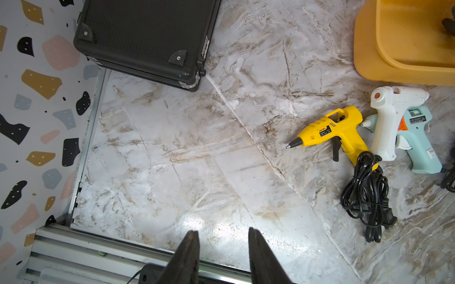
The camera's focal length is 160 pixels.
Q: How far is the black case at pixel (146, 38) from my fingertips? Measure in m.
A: roughly 0.296 meters
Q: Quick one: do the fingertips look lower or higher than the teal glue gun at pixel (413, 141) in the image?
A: lower
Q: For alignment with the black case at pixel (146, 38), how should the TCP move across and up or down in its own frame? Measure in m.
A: left 0.126 meters, then up 0.119 meters
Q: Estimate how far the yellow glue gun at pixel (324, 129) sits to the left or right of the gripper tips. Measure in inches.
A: right 6.7 inches
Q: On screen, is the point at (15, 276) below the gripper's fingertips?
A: yes
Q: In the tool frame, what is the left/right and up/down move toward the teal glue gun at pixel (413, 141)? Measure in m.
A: right 0.317 meters, then down 0.023 meters
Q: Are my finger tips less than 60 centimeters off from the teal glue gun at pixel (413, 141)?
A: yes
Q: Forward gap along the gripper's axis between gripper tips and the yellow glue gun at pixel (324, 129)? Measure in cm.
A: roughly 19.2 centimeters
